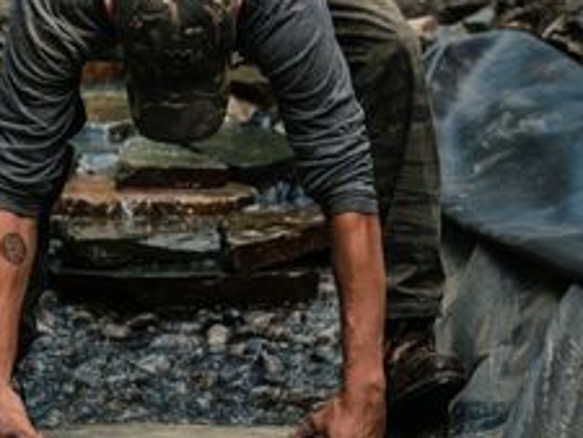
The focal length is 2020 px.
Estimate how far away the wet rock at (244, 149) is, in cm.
660.2
